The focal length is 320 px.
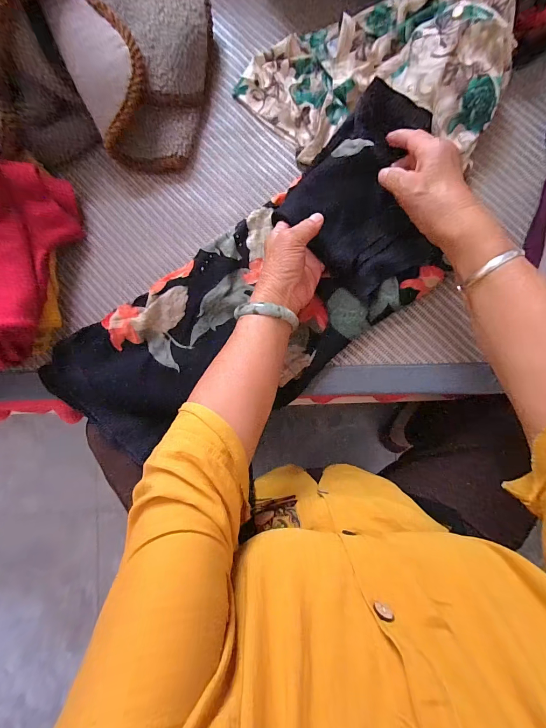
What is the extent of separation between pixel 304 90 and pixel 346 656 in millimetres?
563

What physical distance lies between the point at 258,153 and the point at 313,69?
0.120 m

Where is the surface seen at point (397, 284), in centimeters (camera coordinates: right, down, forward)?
(15.4, -9.8, 39.4)

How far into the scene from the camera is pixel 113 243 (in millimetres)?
433

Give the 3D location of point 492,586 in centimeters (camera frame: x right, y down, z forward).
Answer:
(15.1, 15.2, 21.9)

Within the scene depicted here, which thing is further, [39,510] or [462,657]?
[39,510]

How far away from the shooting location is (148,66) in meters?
0.375

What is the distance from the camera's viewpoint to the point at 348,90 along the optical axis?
1.274 feet

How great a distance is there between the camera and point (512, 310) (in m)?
0.268

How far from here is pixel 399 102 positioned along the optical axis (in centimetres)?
36.7

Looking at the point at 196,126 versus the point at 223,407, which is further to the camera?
the point at 196,126

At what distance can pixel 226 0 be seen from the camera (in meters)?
0.426

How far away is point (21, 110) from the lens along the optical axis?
0.370 meters

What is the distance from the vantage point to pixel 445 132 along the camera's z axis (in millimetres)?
379

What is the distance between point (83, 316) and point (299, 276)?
0.298 metres

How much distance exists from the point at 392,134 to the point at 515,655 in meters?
0.457

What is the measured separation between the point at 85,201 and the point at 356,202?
1.170 ft

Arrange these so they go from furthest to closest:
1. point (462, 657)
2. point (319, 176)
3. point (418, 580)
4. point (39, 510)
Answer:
point (39, 510), point (319, 176), point (418, 580), point (462, 657)

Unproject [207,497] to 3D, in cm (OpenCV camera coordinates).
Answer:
(-5.0, 10.2, 24.4)

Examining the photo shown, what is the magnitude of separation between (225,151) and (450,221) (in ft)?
1.000

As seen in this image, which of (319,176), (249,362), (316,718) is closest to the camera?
(316,718)

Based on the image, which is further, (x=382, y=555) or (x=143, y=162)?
(x=143, y=162)

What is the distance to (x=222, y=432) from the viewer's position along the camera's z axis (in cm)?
27.5
